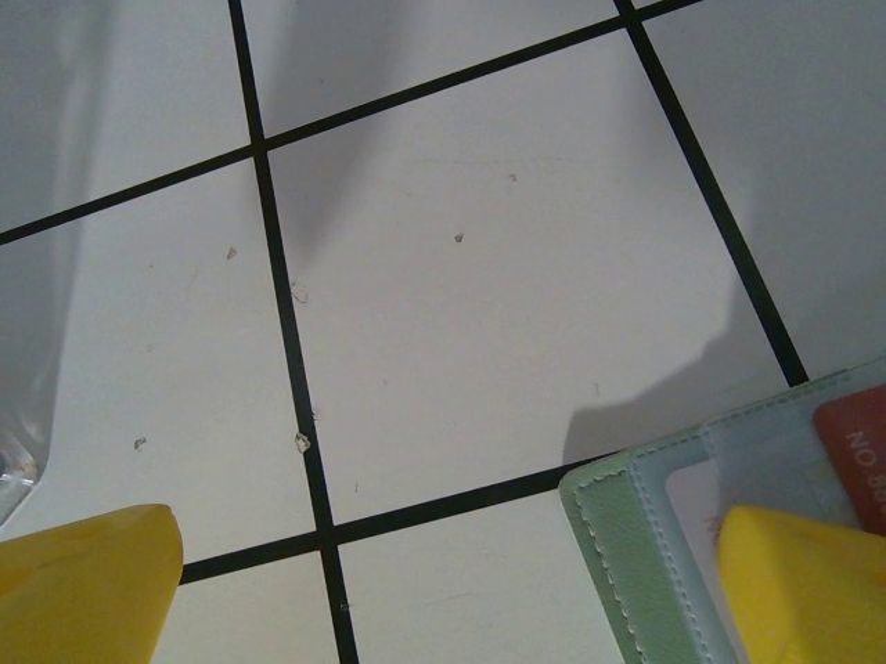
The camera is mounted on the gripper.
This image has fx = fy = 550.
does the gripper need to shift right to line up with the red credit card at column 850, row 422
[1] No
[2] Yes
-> 2
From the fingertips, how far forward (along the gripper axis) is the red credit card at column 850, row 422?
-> 1.0 cm
